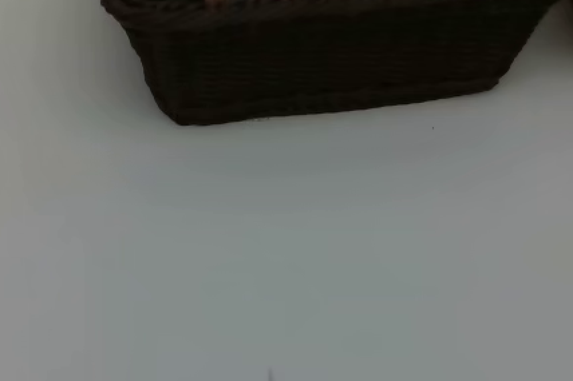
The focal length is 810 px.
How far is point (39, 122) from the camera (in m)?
0.53
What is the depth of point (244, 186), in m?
0.50
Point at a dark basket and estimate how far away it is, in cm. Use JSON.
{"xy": [371, 46], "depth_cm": 49.3}
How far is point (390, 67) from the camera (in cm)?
51.2
